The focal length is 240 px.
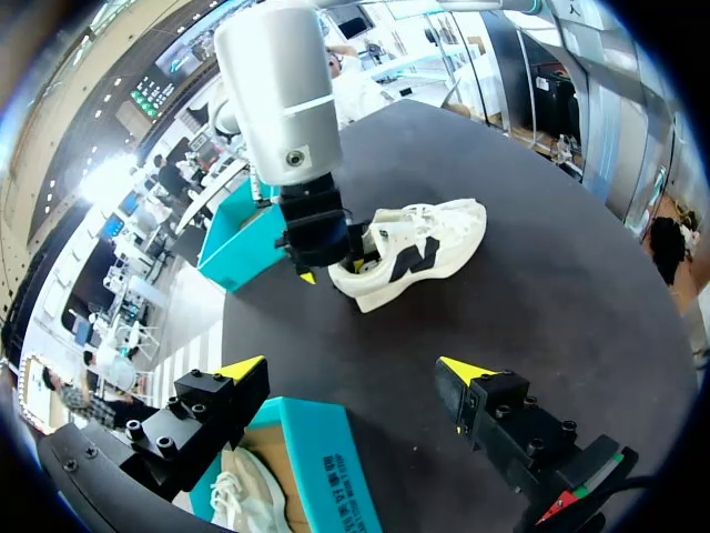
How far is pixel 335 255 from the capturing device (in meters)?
0.25

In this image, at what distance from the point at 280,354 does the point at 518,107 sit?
8.050ft

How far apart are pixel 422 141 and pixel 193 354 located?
8.774 feet

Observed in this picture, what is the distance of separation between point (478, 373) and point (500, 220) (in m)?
0.40

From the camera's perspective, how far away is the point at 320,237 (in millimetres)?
248

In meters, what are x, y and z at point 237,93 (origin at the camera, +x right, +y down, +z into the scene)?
(-0.095, -0.147, 0.134)

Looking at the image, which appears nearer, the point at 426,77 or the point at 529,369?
the point at 529,369

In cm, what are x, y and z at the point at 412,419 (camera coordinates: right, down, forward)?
(8.4, 20.9, 27.9)

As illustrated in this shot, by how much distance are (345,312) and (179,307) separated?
351.8 centimetres

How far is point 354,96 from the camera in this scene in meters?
1.18

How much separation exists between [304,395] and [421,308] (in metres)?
0.26

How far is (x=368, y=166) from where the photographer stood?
2.194 feet

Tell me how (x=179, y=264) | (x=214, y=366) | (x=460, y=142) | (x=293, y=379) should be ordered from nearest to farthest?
(x=293, y=379)
(x=460, y=142)
(x=214, y=366)
(x=179, y=264)

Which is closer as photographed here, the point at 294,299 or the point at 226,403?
the point at 226,403

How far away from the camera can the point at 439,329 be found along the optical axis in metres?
0.33

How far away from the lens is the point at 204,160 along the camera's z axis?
423.8cm

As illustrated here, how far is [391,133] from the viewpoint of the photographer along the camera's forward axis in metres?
0.74

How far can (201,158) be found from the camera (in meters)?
4.22

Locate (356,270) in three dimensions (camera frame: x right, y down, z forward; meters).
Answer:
(0.006, -0.003, 0.385)

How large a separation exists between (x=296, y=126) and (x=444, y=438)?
395 millimetres

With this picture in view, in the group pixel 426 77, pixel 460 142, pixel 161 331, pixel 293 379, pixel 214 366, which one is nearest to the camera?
pixel 293 379

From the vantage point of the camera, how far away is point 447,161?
52.1 cm

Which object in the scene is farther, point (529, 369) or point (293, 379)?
point (293, 379)
